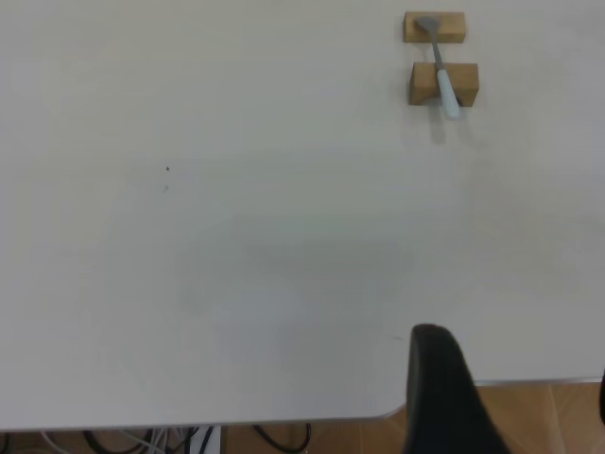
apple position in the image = not found
measured distance point (481,301) to the spoon near (442,71) = 22 centimeters
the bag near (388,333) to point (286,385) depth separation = bag not visible
